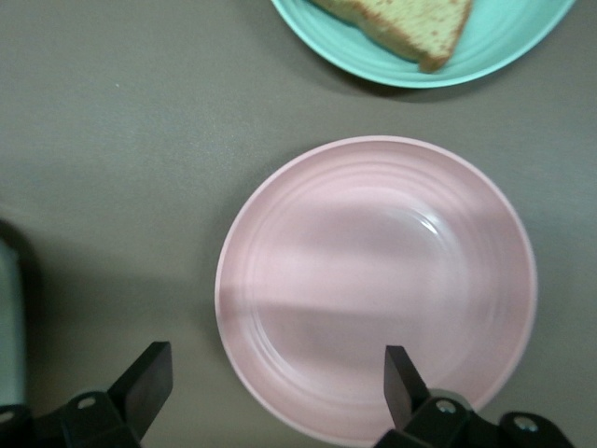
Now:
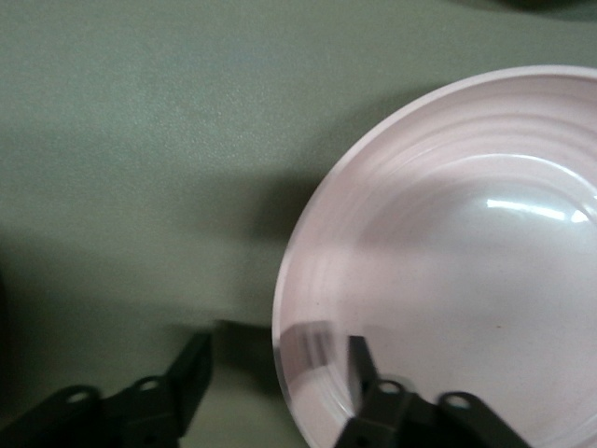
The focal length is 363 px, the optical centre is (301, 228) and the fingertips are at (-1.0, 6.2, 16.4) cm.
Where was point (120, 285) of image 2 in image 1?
[120, 272]
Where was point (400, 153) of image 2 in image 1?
[300, 186]
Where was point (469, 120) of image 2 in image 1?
[344, 166]
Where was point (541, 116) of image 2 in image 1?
[390, 163]
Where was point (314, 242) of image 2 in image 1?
[243, 243]
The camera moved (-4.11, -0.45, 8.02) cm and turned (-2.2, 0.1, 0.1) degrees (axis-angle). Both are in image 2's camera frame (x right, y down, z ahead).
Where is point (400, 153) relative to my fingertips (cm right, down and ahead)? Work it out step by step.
In image 1: (300, 186)
Lens distortion: small
Corrected for the turn = (300, 186) rotated by (2.2, -0.1, -0.1) degrees = (299, 172)
Parallax in x = 299 - 400 = -101 px
Pixels from centre = 299 - 301 = -2 px
Depth = (focal length · move right - pixels from centre · move ahead) / parallax = (363 · (-4.11) - (-2) · 8.02) / (-101) = (-1491.93 - (-16.04)) / (-101) = -1475.89 / (-101) = 14.6 cm
Right of the camera = (x - centre x) · depth / focal length = (400 - 301) · 14.6 / 363 = 4.0 cm
Down from the camera = (y - centre y) · depth / focal length = (153 - 228) · 14.6 / 363 = -3.0 cm
From the fingertips = (right, down, depth) - fingertips = (4.0, -3.0, 14.6) - (-1.0, 6.2, 16.4) = (5.0, -9.2, -1.8) cm
Between the fingers? no
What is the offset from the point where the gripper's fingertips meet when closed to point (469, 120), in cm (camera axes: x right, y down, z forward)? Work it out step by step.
In image 1: (344, 166)
Lens distortion: small
Corrected for the turn = (344, 166) rotated by (2.2, -0.1, -0.1) degrees = (344, 151)
Parallax in x = 344 - 469 = -125 px
Pixels from centre = 344 - 301 = 43 px
Depth = (focal length · move right - pixels from centre · move ahead) / parallax = (363 · (-4.11) - 43 · 8.02) / (-125) = (-1491.93 - 344.86) / (-125) = -1836.79 / (-125) = 14.7 cm
Right of the camera = (x - centre x) · depth / focal length = (469 - 301) · 14.7 / 363 = 6.8 cm
Down from the camera = (y - centre y) · depth / focal length = (120 - 228) · 14.7 / 363 = -4.4 cm
From the fingertips = (right, down, depth) - fingertips = (6.8, -4.4, 14.7) - (-1.0, 6.2, 16.4) = (7.8, -10.6, -1.7) cm
Between the fingers? no
